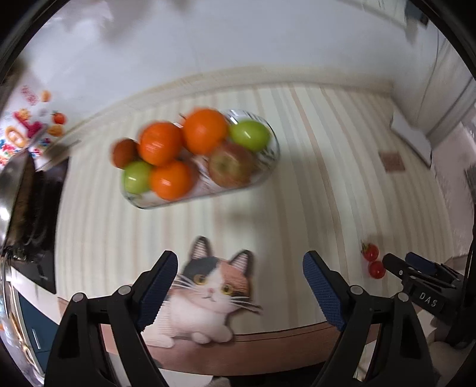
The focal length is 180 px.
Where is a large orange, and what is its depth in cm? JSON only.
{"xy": [161, 143], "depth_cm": 21.6}
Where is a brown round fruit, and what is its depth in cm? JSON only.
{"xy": [124, 149], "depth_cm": 24.6}
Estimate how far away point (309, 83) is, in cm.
35.3
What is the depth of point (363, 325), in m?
0.046
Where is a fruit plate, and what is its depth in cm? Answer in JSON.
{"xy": [268, 157], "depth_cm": 27.3}
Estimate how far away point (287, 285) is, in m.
0.228
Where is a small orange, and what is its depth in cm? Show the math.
Position in the image: (171, 180)
Endpoints: (165, 164), (179, 197)
Span in pixels = √((179 − 165)² + (197 − 164)²) = 36 px
True span ≈ 5.0 cm
Depth = focal length × true span / span in pixels = 180 × 5.0 / 36 = 25.0 cm
